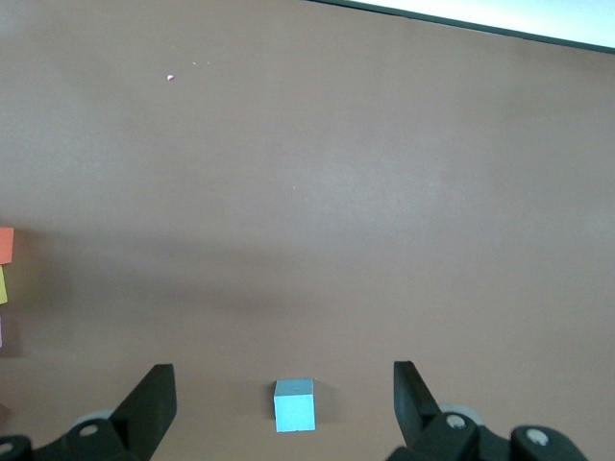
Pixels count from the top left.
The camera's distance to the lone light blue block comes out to 58 centimeters.
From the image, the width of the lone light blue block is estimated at 6 centimeters.
